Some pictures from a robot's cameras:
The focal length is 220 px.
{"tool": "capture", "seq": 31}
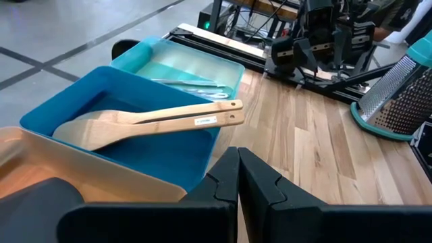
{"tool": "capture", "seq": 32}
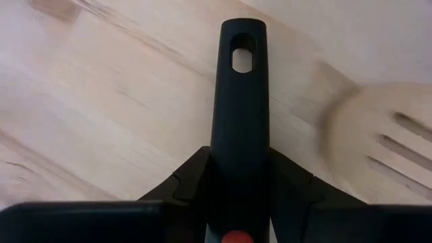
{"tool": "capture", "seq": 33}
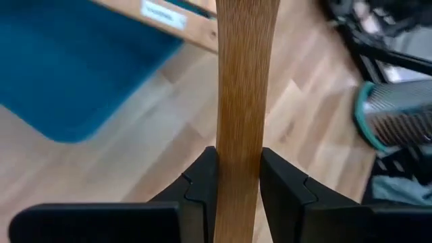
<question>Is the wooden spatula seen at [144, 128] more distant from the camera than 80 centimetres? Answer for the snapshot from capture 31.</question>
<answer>No</answer>
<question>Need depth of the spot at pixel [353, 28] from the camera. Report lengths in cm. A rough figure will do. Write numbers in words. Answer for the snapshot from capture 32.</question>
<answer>Thirteen centimetres</answer>
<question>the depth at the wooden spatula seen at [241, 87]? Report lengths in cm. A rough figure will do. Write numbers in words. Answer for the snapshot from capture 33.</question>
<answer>Nine centimetres</answer>
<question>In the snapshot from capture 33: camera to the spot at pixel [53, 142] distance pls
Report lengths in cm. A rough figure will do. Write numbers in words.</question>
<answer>Twenty-one centimetres</answer>
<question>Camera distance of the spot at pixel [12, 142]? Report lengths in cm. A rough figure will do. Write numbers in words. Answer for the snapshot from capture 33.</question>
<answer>Nineteen centimetres</answer>
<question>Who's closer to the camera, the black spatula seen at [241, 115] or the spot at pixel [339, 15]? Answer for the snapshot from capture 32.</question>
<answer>The black spatula seen at [241, 115]</answer>
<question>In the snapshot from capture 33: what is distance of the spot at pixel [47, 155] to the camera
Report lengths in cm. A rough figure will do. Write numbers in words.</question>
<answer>Twenty centimetres</answer>
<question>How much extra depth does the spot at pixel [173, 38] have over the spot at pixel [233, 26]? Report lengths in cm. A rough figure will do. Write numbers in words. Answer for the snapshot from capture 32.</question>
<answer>Two centimetres</answer>
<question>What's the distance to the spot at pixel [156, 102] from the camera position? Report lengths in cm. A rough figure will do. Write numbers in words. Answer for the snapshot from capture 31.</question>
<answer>Forty-four centimetres</answer>
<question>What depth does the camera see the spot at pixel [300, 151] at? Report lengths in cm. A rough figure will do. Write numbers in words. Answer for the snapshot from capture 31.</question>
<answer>Forty-seven centimetres</answer>
